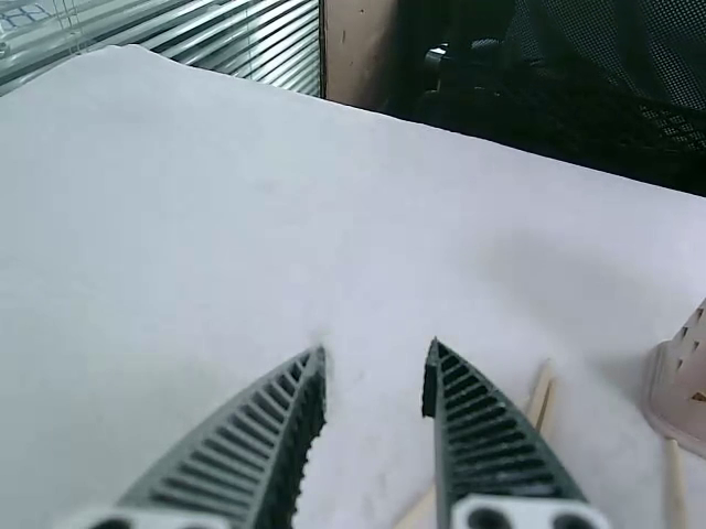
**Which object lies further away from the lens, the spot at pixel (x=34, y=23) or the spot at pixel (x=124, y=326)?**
Between the spot at pixel (x=34, y=23) and the spot at pixel (x=124, y=326), the one lying at greater depth is the spot at pixel (x=34, y=23).

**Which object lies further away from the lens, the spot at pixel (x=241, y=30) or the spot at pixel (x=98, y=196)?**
Between the spot at pixel (x=241, y=30) and the spot at pixel (x=98, y=196), the one lying at greater depth is the spot at pixel (x=241, y=30).

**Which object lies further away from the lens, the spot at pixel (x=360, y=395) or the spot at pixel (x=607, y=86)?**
Between the spot at pixel (x=360, y=395) and the spot at pixel (x=607, y=86), the one lying at greater depth is the spot at pixel (x=607, y=86).

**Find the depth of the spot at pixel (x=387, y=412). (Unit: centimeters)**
The camera is separated from the spot at pixel (x=387, y=412) by 25.6cm.

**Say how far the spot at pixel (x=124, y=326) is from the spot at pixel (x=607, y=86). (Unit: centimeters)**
The spot at pixel (x=124, y=326) and the spot at pixel (x=607, y=86) are 67.0cm apart.

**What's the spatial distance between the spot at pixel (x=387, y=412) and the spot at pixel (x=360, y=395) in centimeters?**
The segment joining the spot at pixel (x=387, y=412) and the spot at pixel (x=360, y=395) has a length of 1.7cm.

